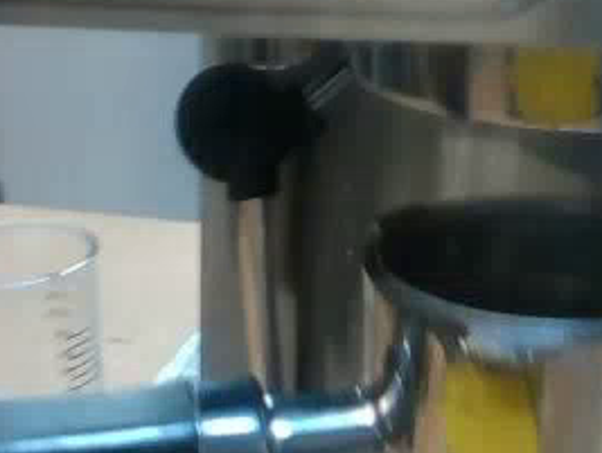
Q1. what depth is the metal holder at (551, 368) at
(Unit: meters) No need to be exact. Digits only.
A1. 0.21

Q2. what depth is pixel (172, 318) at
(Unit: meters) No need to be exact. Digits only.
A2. 0.63

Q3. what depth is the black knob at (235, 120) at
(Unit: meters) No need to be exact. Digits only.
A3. 0.31

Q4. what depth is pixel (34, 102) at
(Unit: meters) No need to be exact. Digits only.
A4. 1.25

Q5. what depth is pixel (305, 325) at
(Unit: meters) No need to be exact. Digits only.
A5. 0.33

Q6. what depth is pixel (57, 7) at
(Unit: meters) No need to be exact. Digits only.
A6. 0.20

